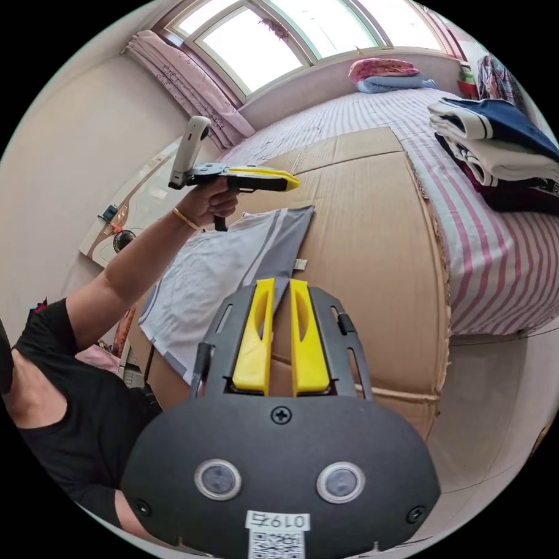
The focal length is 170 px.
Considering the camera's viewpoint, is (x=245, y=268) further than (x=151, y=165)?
No

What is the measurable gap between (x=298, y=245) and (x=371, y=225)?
13.4 centimetres

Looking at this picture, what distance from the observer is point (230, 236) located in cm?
48.5

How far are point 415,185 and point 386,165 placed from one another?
11.4 cm

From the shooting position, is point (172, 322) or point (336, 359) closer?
point (336, 359)

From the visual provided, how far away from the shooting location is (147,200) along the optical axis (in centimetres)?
131.4

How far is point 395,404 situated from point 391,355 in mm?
55

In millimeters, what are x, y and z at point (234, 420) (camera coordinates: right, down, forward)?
(-14, 43, 41)

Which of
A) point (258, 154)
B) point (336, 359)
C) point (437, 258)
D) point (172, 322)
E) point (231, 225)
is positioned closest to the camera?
point (336, 359)

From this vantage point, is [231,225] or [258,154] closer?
[231,225]

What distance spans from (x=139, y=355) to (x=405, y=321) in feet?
2.709

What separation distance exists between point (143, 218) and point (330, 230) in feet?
5.821

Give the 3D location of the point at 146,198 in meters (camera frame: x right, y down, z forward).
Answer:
(-1.310, -0.798, 1.307)

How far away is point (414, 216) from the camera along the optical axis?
220mm

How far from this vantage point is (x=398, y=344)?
15.7 cm

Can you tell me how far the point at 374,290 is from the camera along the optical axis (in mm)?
205

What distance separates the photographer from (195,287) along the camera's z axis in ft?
1.483

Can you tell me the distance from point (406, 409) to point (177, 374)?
0.455 m

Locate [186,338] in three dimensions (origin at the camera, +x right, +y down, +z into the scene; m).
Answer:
(-0.225, 0.139, 0.367)

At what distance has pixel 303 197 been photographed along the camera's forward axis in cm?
40.4

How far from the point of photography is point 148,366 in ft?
1.469

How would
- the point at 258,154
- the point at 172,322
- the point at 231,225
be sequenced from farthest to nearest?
the point at 258,154 > the point at 231,225 > the point at 172,322

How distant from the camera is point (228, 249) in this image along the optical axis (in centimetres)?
45.4
